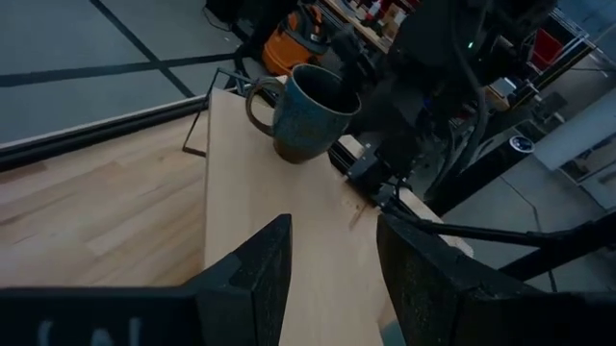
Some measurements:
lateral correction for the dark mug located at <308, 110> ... left by 1.3 centimeters
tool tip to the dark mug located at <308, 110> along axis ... 27.2 centimeters
